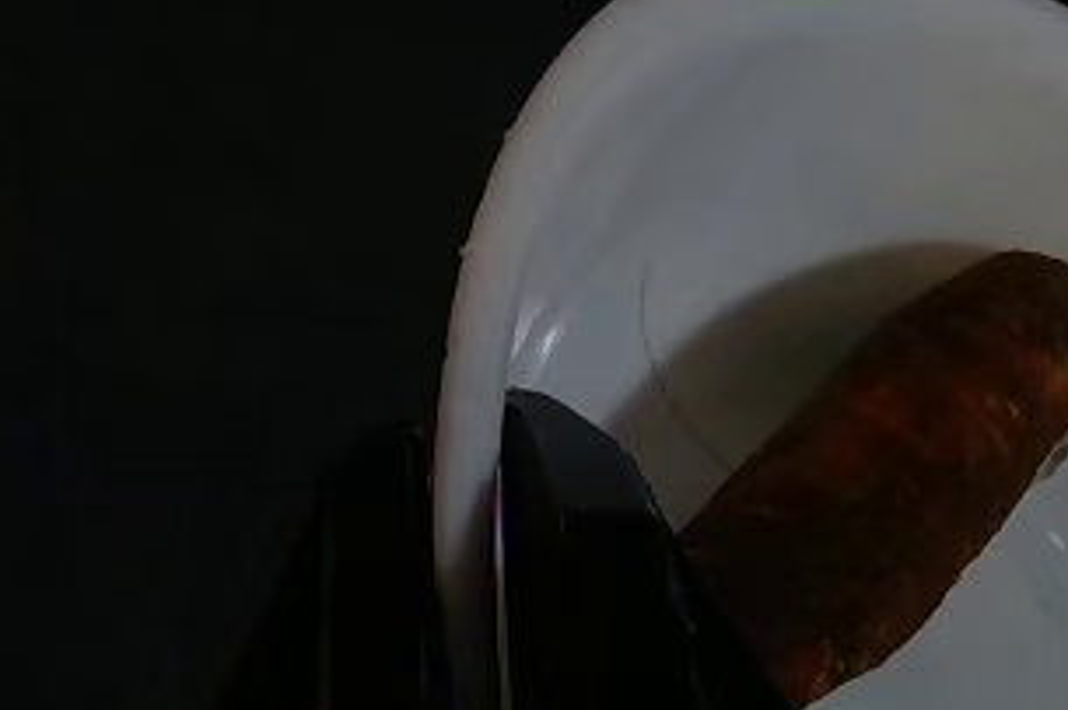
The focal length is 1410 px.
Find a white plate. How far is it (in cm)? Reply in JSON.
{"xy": [1034, 536], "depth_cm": 16.9}
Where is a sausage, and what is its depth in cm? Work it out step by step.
Position in the image: (901, 456)
Edges: (828, 380), (988, 536)
Size in the image = √((988 - 828)² + (536 - 380)²) = 223 px
True size ≈ 2.1 cm
Depth = focal length · true size / size in the image = 1410 · 2.1 / 223 = 13.3 cm
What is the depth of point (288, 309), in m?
0.648
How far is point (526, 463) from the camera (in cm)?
9.0
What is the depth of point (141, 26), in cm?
61.8
